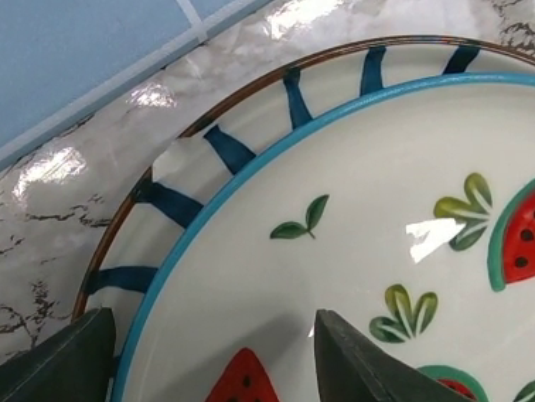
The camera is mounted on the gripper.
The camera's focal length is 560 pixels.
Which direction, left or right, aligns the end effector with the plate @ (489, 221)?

Right.

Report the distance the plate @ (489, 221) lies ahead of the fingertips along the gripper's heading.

3.1 cm.

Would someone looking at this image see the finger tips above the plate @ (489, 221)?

No.

